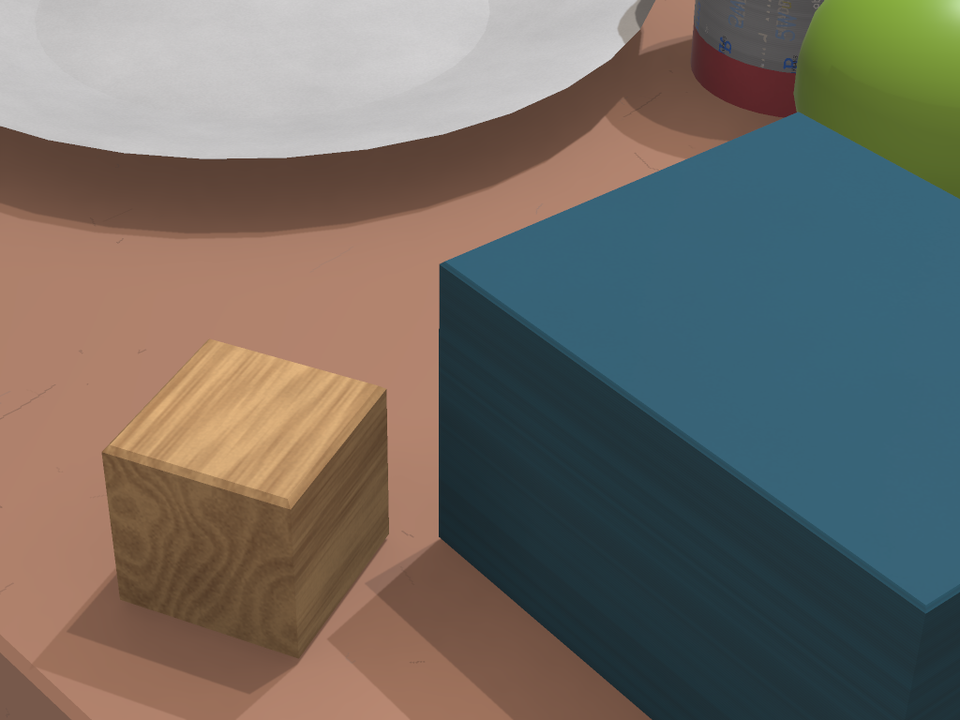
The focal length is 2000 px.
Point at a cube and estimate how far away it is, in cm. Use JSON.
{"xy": [249, 495], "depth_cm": 38.8}
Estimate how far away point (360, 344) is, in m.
0.50
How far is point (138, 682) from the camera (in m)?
0.41
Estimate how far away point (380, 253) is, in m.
0.53
